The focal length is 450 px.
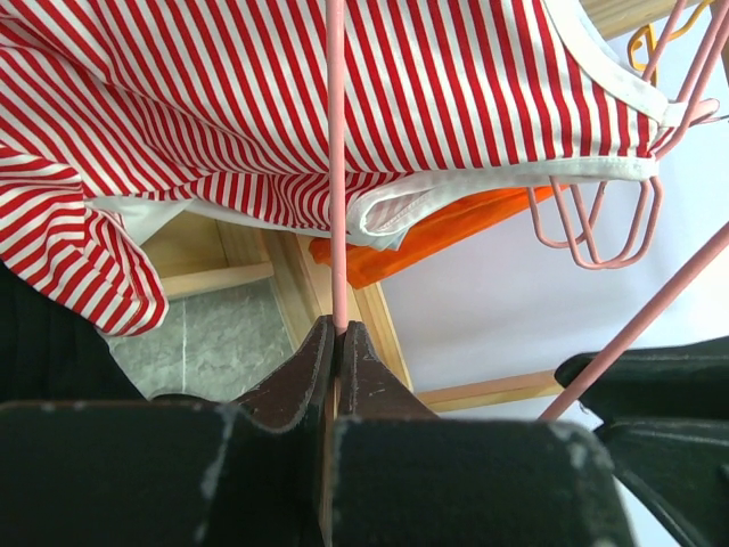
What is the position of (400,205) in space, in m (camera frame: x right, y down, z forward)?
(0.024, -0.045, 0.286)

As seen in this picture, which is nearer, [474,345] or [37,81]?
[37,81]

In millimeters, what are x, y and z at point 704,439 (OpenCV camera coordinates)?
(92, 44, 119)

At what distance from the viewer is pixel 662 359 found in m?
0.143

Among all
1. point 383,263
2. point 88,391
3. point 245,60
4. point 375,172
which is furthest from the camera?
point 383,263

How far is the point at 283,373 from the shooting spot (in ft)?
0.311

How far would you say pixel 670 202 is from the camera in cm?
64.5

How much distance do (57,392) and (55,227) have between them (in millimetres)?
106

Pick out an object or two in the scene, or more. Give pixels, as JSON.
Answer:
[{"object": "pink hanger", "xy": [336, 170]}]

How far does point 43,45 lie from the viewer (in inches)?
9.22

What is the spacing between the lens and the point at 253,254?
0.488 m

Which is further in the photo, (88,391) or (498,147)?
(88,391)

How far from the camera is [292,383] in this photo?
8.9 cm

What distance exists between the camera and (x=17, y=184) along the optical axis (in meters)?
0.232

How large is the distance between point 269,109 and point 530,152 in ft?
0.463

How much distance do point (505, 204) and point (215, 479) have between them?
39.7cm

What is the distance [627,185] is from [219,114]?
0.631m

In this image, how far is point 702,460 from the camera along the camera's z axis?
0.402 ft
